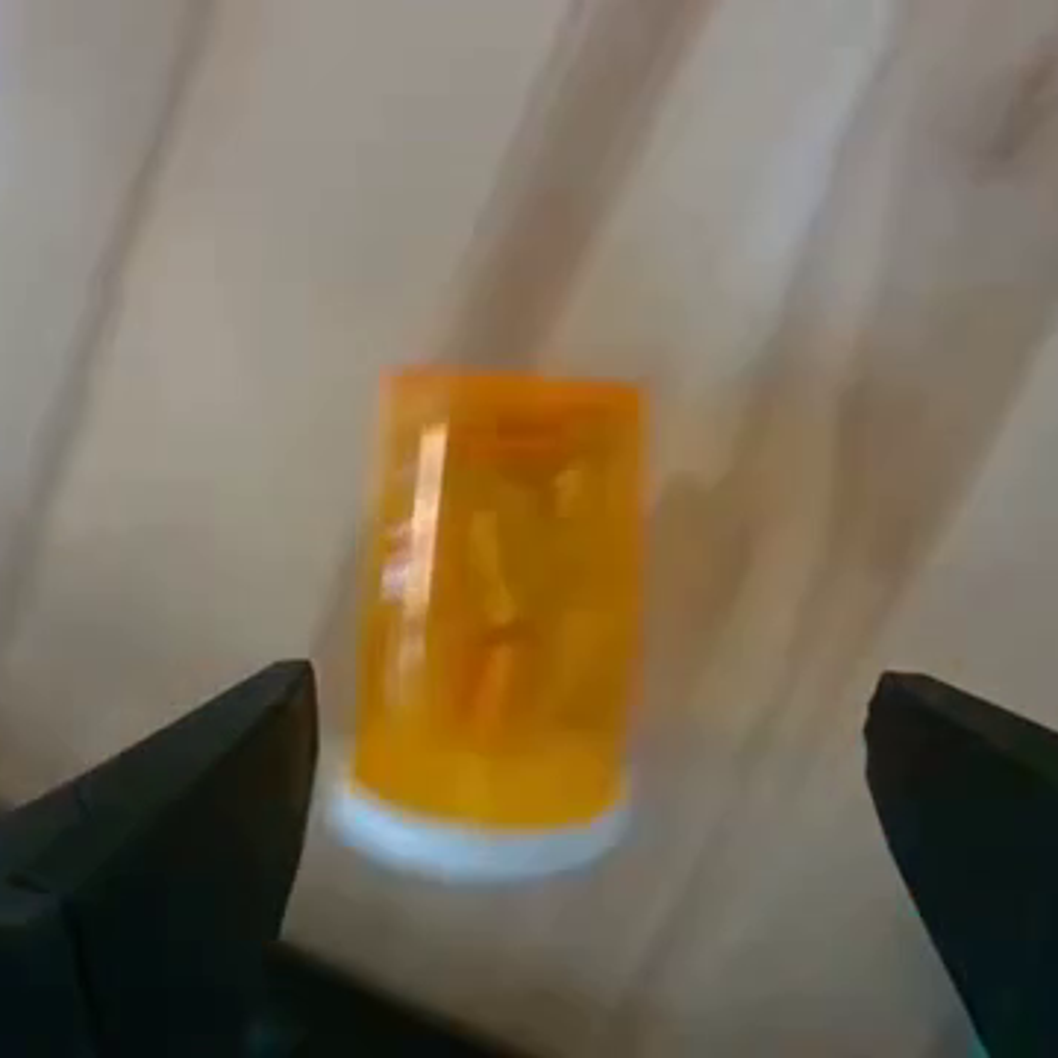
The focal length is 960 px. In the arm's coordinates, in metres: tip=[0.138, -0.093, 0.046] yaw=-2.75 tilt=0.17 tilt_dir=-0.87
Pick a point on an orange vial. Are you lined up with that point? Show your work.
Orange vial: at (498, 601)
Going straight down, the gripper lands at: (585, 636)
Gap right in the image ≈ -0.013 m
Gap up in the image ≈ 0.006 m
Image right, in the arm's axes = (cos(yaw), sin(yaw)) = (cos(-2.75), sin(-2.75)) = (-0.924, -0.382)
Image up, in the arm's axes = (-sin(yaw), cos(yaw)) = (0.382, -0.924)
Move = gap right × image right + gap up × image up = -0.013 × (-0.924, -0.382) + 0.006 × (0.382, -0.924) = (0.014, -0.001) m
New position = tip + move = (0.138, -0.093) + (0.014, -0.001) = (0.152, -0.094) m
Length of the move = √(0.014² + (-0.001)²) = 0.014 m
Lined up (within 0.02 m)? 0.014 < 0.02, so yes
